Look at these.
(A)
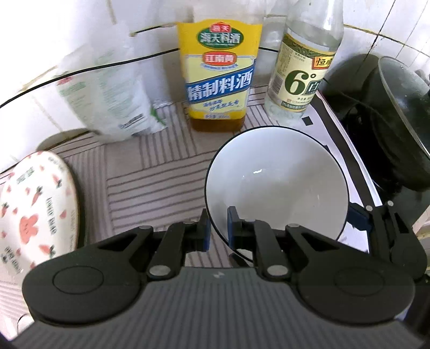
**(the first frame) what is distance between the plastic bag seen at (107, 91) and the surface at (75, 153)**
Around 13.8 centimeters

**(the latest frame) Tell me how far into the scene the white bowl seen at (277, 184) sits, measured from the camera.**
Around 18.4 centimeters

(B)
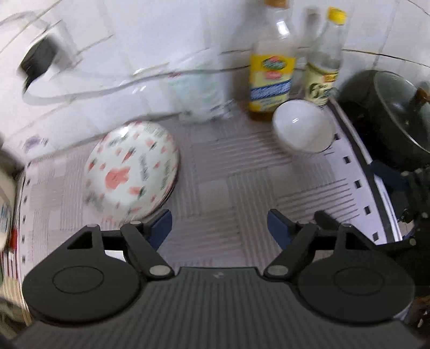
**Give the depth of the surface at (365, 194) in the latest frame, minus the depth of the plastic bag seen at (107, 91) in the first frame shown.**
14.2 centimeters

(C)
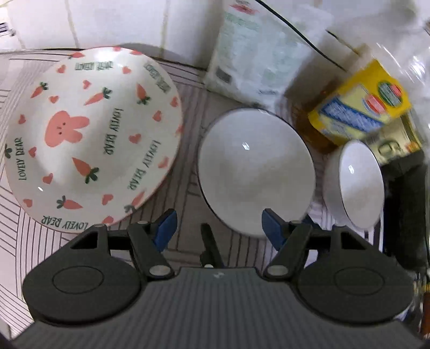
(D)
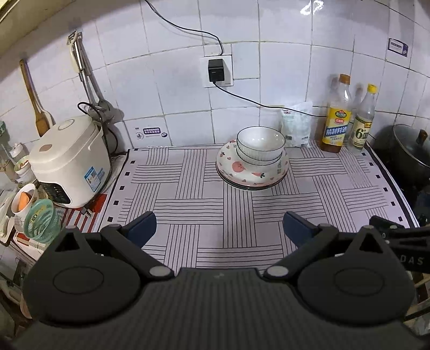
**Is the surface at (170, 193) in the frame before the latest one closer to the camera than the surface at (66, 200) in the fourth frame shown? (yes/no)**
Yes

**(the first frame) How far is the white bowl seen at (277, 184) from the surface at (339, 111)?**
Around 28.9 centimeters

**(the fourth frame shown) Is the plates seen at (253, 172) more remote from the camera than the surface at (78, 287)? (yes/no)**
Yes

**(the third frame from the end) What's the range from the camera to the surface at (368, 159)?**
Around 35.2 centimeters

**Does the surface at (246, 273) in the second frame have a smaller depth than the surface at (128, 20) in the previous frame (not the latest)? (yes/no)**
Yes

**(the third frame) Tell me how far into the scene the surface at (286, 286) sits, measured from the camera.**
Around 5.5 centimeters

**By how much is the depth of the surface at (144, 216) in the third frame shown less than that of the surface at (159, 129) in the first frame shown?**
8.1 centimeters

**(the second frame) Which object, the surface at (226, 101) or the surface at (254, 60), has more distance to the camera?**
The surface at (226, 101)

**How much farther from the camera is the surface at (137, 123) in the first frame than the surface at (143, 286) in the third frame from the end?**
17.4 centimeters

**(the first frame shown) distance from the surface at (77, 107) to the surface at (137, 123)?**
Around 7.9 centimeters

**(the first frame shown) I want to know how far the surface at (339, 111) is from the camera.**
Around 35.0 centimeters

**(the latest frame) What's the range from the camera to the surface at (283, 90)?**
Around 53.6 centimeters

